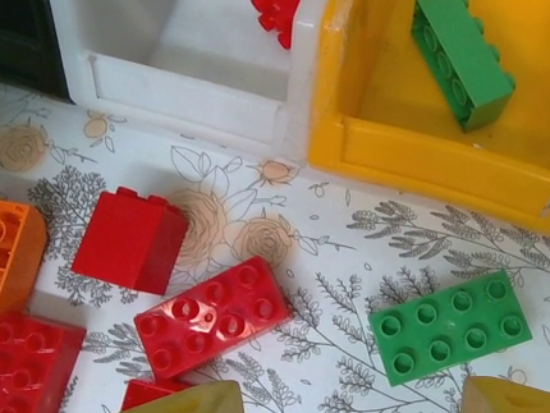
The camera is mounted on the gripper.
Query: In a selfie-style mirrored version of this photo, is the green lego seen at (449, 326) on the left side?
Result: yes
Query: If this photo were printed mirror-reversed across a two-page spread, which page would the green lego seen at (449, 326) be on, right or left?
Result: left
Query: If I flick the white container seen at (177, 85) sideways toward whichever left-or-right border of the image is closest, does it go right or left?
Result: left
